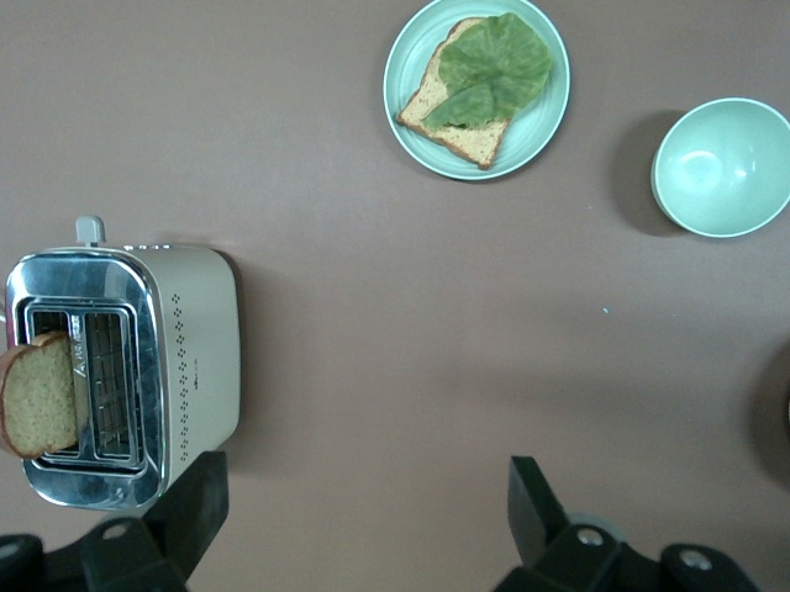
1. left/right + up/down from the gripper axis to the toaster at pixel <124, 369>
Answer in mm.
To center the toaster at pixel <124, 369> on the tool axis, the gripper moves 242 millimeters to the left and 24 millimeters down.
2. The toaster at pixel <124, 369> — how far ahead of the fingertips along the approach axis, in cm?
For the fingertips to be even with the toaster at pixel <124, 369>, the arm must advance 26.9 centimeters.
